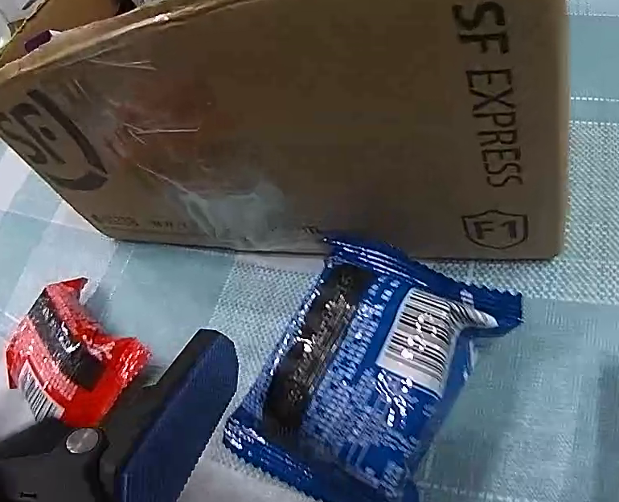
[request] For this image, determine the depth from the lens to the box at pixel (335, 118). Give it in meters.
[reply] 0.122 meters
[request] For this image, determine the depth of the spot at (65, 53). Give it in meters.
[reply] 0.130 meters
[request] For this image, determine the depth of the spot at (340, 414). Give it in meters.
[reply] 0.133 meters
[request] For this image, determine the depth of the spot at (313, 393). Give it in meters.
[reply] 0.139 meters
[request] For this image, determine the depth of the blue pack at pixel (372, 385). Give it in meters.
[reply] 0.133 meters
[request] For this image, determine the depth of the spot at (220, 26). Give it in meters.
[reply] 0.105 meters
